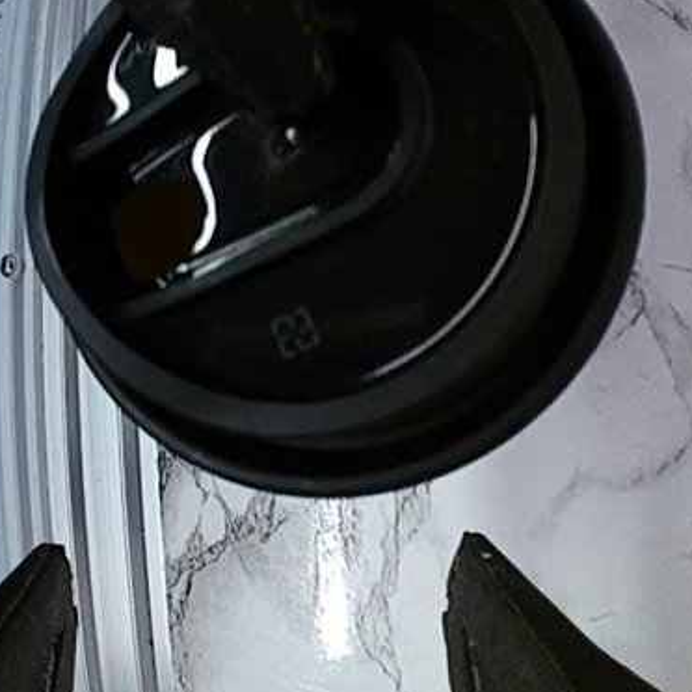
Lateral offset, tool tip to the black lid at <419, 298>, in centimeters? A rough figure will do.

2 cm right

